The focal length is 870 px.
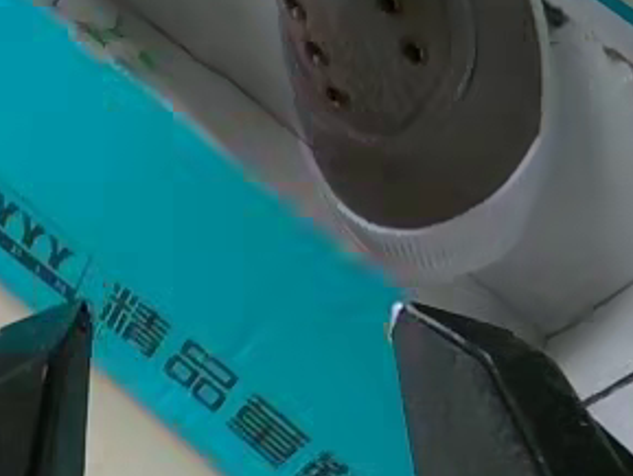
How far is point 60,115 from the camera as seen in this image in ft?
0.594

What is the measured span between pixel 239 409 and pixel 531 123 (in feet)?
0.303

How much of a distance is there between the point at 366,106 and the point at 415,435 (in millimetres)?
124

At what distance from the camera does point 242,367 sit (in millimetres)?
197

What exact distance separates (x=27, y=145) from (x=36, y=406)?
0.443ft

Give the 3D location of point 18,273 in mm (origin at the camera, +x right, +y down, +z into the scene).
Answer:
(-79, 9, 221)

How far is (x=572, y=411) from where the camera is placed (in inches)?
2.98

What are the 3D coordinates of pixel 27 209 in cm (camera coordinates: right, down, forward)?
(-7.1, -0.7, 20.5)

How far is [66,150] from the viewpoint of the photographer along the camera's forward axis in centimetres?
18.6

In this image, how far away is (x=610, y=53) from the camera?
23.3 cm

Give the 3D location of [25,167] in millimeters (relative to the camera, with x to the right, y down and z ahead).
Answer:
(-68, -17, 197)

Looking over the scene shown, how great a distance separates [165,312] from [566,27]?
12.4 centimetres

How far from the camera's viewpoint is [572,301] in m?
0.286

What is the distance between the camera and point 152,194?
18.1cm

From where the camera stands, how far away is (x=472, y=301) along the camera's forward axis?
29.1 centimetres

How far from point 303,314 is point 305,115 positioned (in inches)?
2.61

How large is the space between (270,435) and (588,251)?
12.0 cm

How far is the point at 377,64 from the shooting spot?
203 mm
